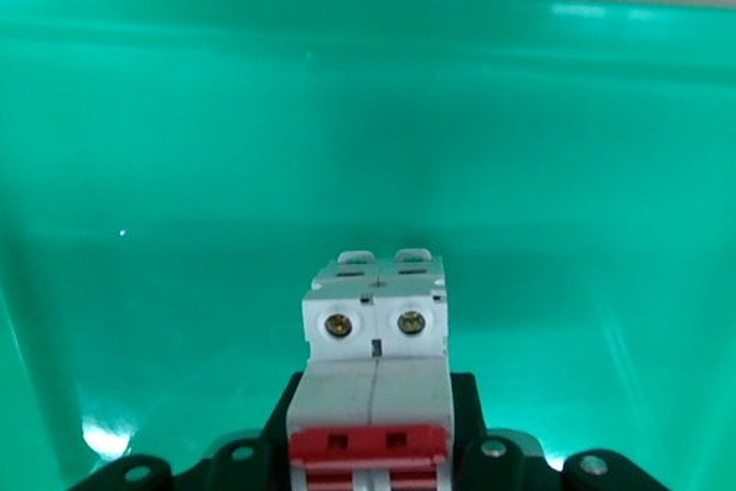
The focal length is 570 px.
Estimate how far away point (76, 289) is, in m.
0.214
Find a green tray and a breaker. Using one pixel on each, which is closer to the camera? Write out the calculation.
Green tray: pixel (642, 185), depth ≈ 18.3 cm
Breaker: pixel (368, 416), depth ≈ 12.6 cm
Depths: 12.6 < 18.3
Closer: breaker
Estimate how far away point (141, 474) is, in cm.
10.7
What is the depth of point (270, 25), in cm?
14.9
